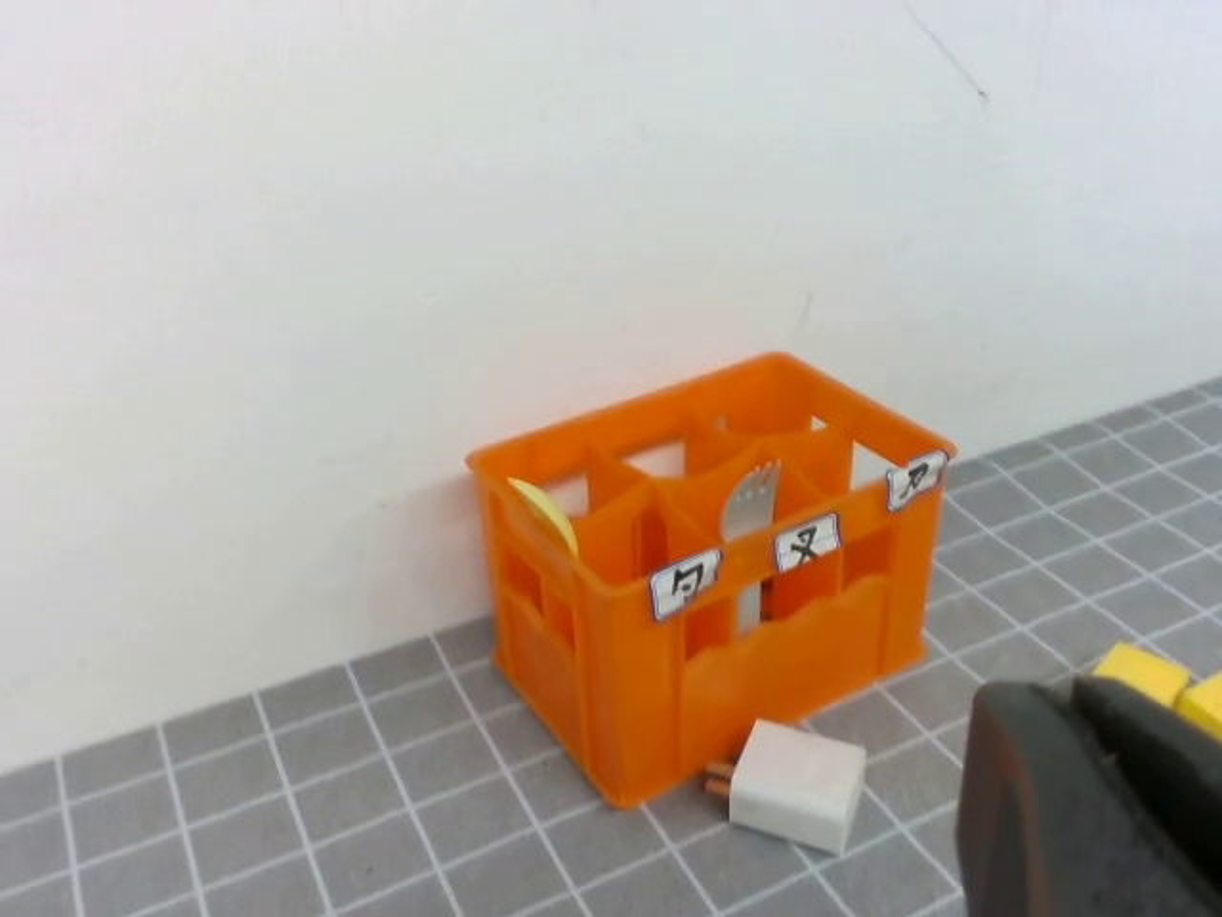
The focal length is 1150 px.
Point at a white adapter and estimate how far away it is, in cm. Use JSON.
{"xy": [795, 782], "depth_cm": 51.9}
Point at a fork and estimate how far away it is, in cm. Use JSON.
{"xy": [749, 507], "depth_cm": 56.2}
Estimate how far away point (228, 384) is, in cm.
53.9
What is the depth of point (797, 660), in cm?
56.2
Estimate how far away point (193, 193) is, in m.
0.49
